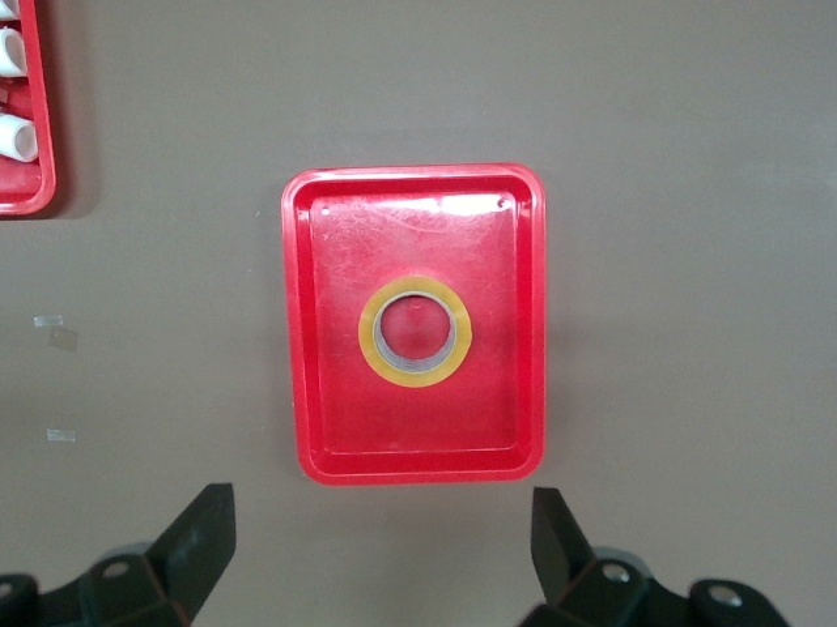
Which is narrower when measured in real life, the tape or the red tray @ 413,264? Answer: The tape.
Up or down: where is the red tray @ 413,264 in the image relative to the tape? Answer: Up.
